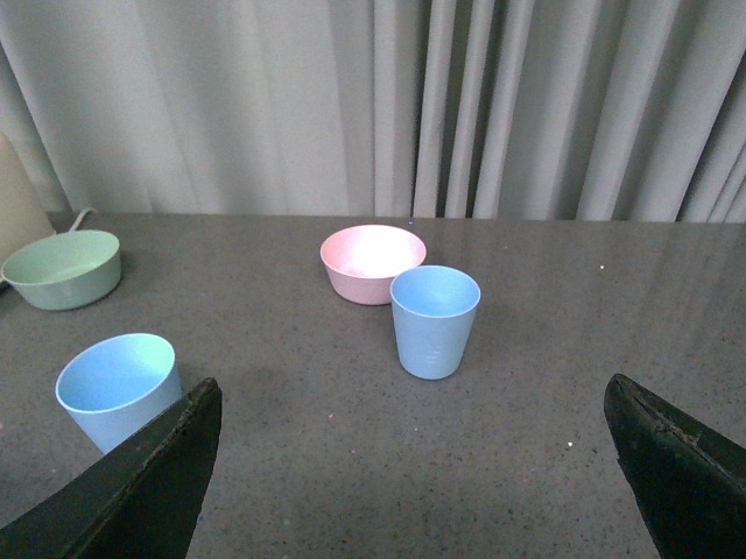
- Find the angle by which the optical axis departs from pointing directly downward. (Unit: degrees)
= 57
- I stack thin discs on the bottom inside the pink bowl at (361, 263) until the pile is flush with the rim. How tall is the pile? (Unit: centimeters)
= 4.3
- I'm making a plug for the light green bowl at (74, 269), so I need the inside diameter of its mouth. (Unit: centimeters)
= 11.2
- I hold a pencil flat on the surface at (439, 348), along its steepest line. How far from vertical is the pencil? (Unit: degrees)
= 7
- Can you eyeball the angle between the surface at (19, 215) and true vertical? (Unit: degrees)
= 1
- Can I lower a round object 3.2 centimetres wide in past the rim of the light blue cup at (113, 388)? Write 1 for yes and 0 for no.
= 1
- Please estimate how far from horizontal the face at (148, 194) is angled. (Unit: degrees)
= 87
